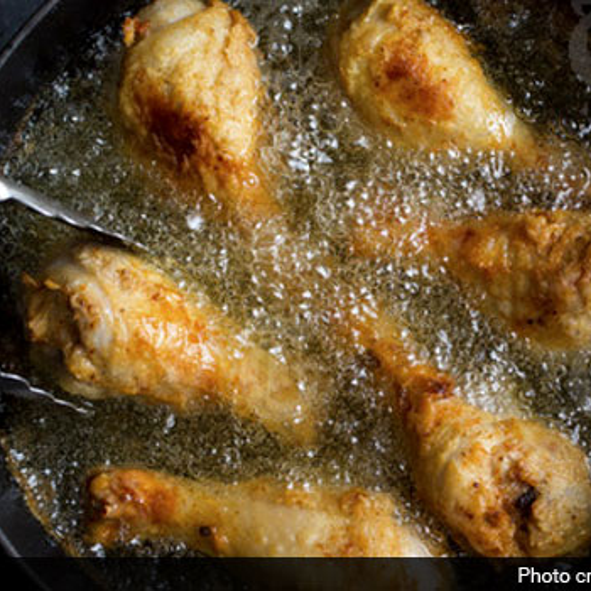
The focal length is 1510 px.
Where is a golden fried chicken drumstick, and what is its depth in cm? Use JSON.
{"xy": [249, 519], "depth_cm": 54.6}
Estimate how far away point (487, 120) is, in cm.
55.6
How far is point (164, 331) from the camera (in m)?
0.539
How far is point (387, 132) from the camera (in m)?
0.563
